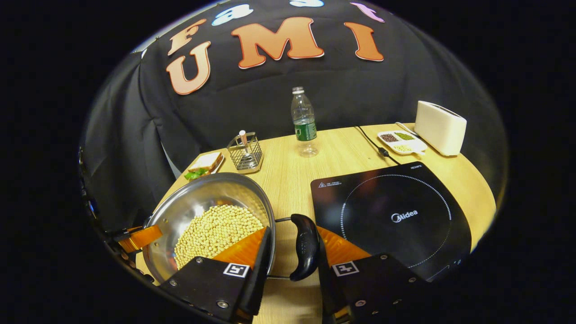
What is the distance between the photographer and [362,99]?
1.617ft

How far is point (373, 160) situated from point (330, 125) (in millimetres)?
332

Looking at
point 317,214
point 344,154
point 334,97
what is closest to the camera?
point 317,214

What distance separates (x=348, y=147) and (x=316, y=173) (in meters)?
0.169

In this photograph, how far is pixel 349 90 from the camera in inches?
18.77

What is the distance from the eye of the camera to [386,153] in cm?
31.5

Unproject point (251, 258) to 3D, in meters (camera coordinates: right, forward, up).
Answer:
(-0.022, 0.083, -0.063)

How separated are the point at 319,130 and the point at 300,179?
1.253 ft

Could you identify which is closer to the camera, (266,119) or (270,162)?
(270,162)

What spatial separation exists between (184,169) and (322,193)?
3.019 feet

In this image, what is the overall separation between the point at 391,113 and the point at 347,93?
0.832 feet

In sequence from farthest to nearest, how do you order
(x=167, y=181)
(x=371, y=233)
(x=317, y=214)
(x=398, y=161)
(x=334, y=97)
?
(x=167, y=181)
(x=334, y=97)
(x=398, y=161)
(x=317, y=214)
(x=371, y=233)

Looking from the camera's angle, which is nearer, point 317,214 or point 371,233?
point 371,233

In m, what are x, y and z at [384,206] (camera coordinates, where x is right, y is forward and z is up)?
(0.143, 0.176, -0.050)

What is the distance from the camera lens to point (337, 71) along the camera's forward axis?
0.425 metres

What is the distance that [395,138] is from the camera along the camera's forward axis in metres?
0.388

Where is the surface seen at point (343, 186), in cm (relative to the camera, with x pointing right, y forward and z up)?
(9.9, 23.6, -1.9)

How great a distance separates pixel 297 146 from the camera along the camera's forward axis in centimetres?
51.4

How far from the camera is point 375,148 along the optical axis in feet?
1.278

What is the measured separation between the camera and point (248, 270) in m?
0.065

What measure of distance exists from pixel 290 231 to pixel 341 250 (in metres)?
0.157

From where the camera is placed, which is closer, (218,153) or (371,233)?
(371,233)

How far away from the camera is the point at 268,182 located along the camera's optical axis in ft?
1.219
